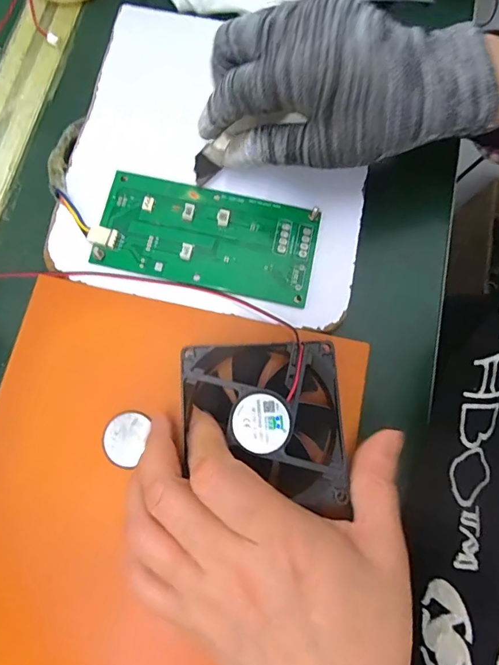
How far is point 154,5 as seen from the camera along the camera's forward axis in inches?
12.18

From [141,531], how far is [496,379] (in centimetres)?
17.8

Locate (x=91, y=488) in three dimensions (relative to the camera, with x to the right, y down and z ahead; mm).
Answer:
(-89, 86, 255)

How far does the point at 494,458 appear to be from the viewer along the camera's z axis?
0.691ft

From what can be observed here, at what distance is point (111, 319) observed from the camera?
0.269 metres

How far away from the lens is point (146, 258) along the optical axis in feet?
0.896

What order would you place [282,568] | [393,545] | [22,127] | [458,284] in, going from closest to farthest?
[282,568], [393,545], [22,127], [458,284]

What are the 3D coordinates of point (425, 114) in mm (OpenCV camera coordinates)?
(86, -108, 220)

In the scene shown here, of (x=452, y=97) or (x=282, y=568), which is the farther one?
(x=452, y=97)

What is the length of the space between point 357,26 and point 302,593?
9.83 inches

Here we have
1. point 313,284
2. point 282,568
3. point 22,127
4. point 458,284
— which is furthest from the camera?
point 458,284

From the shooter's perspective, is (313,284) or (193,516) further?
(313,284)

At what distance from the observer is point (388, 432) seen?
0.226m

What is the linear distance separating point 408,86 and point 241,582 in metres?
0.230

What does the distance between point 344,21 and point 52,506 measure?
288mm

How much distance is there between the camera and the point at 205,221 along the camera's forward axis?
0.916ft

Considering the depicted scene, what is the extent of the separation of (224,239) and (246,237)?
1.4 centimetres

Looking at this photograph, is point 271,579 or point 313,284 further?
point 313,284

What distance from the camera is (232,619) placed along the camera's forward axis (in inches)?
7.28

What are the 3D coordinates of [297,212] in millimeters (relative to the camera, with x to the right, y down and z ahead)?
(30, -78, 285)

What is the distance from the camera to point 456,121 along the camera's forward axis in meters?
0.229

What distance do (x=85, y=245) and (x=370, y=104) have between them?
0.591 feet

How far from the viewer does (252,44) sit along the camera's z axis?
0.218 meters
